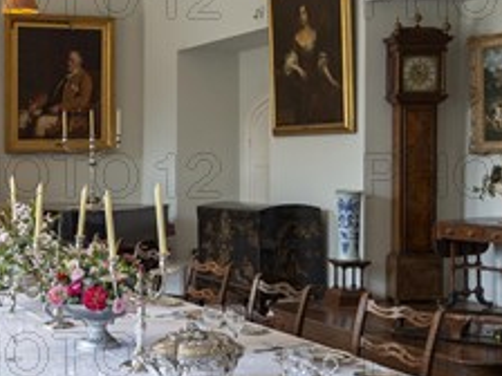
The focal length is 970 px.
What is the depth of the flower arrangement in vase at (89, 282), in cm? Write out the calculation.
Opposite edges: (44, 285), (135, 285)
Actual span ≈ 32.9 cm
Span in pixels = 135 − 44 = 91 px
Distance = focal length × actual span ÷ span in pixels = 970 × 32.9 ÷ 91 = 350.7 cm
